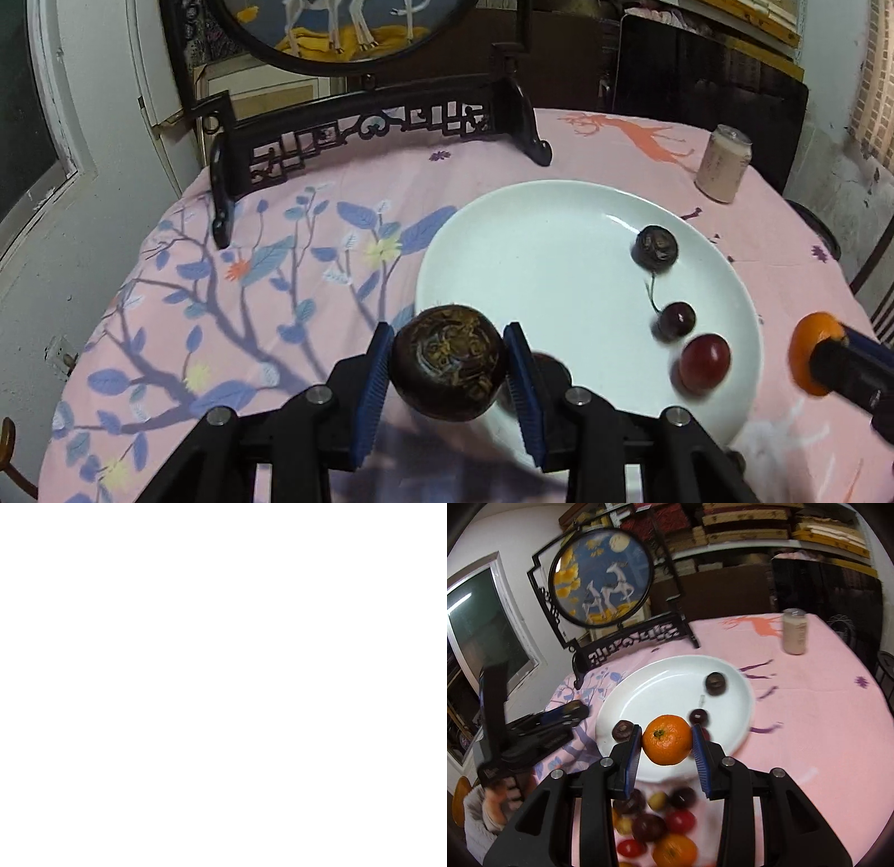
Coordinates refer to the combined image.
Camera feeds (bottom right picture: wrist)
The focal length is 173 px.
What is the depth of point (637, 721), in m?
0.29
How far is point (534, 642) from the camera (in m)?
1.01
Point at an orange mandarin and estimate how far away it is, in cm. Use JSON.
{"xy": [667, 743], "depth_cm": 11.0}
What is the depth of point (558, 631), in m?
0.44
